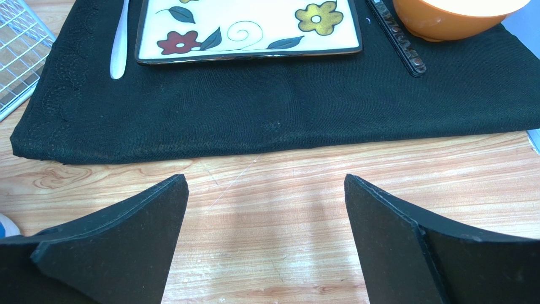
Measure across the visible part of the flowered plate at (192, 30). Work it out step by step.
True size ≈ 21.2 cm
Edges: (138, 32), (360, 32)
Size in pixels = 360 − 138 = 222 px
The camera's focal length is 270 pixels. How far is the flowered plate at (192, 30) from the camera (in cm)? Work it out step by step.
Depth = focal length × true size ÷ size in pixels = 270 × 21.2 ÷ 222 = 25.8 cm
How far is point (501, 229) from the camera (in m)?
0.202
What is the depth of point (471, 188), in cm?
21.6
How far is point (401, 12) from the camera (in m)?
0.260
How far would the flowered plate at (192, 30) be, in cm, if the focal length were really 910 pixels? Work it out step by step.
Depth = focal length × true size ÷ size in pixels = 910 × 21.2 ÷ 222 = 86.9 cm
